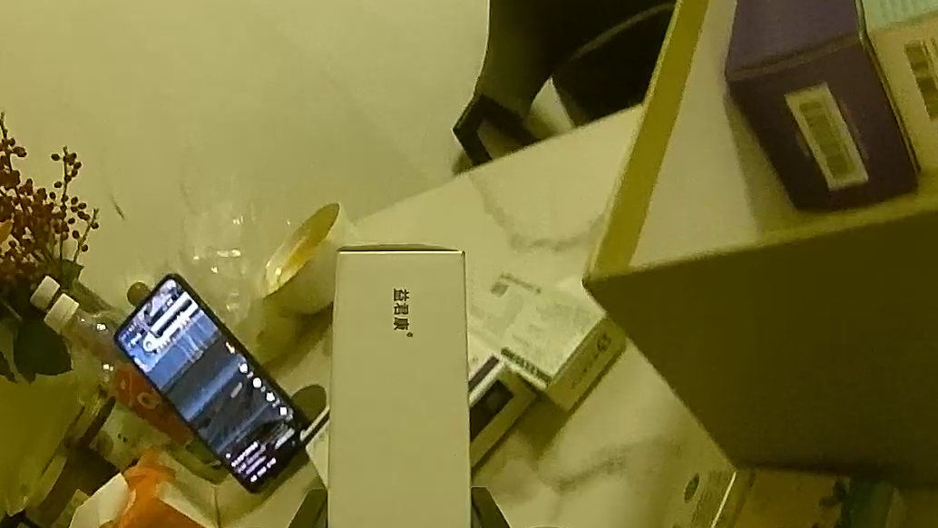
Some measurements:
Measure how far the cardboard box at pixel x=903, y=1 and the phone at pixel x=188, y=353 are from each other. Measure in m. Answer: 0.490 m
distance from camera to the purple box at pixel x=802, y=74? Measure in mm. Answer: 217 mm
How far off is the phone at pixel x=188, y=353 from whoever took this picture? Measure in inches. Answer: 19.4 in
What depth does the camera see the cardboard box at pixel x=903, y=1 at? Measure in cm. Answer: 18.5 cm
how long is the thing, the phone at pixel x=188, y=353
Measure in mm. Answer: 165 mm
